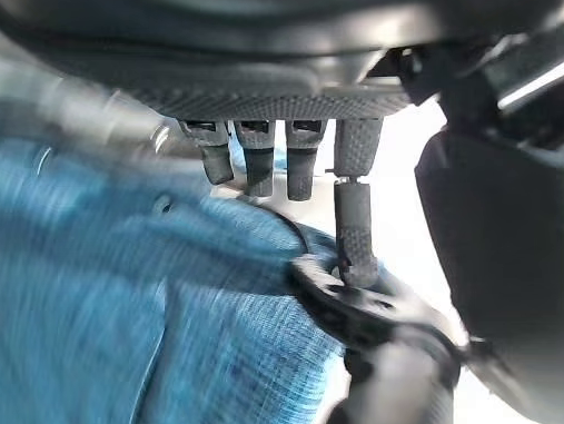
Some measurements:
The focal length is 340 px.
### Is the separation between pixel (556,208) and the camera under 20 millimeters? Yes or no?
no

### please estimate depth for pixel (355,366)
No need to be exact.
around 68 millimeters

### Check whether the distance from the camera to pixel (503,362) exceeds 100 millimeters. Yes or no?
no

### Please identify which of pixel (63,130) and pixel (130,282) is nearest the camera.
pixel (130,282)

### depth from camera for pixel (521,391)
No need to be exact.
around 65 millimeters

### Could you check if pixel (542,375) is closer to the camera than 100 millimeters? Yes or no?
yes

